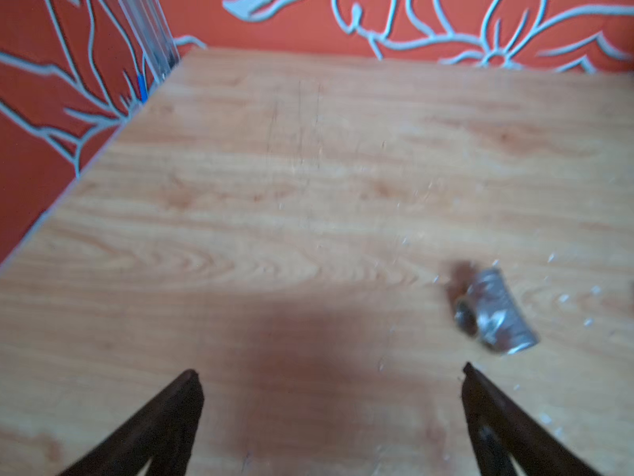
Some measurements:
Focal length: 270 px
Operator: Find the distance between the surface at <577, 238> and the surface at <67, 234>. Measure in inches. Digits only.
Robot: 16.7
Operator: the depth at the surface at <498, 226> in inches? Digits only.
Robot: 8.6
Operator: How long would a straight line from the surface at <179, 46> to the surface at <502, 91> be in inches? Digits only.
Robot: 19.1
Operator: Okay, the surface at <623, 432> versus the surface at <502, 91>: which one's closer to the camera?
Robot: surface at <623, 432>
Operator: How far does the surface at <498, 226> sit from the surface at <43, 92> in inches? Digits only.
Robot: 18.5
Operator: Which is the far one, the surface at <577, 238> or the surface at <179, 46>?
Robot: surface at <179, 46>
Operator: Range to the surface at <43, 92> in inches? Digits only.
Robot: 11.5
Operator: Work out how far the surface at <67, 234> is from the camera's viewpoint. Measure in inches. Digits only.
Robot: 9.2
